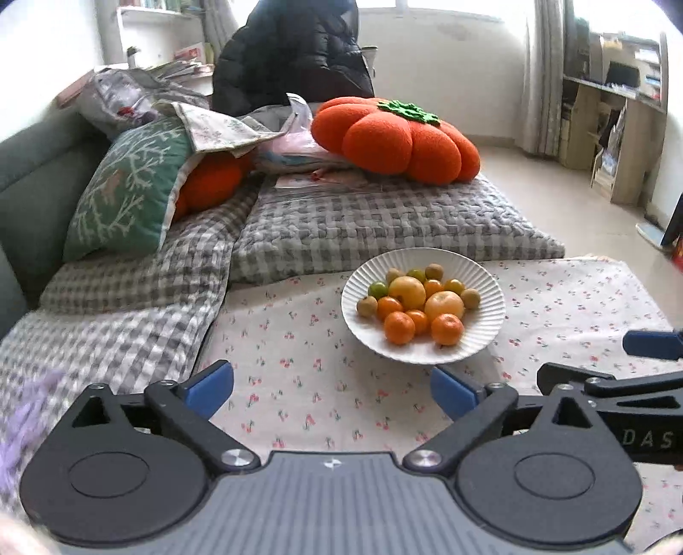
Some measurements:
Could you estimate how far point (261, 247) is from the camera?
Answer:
50 cm
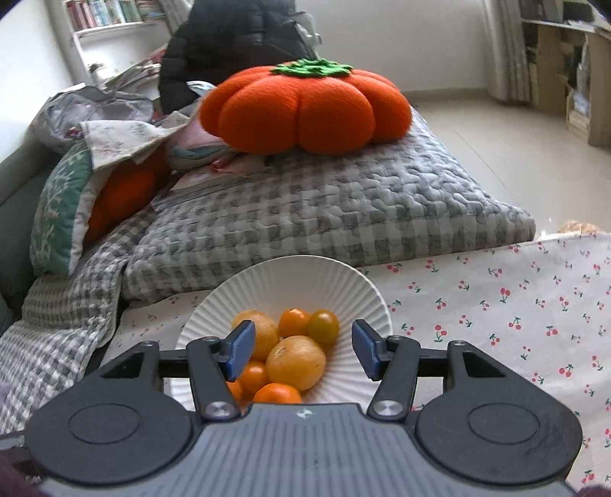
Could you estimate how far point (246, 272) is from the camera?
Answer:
32 cm
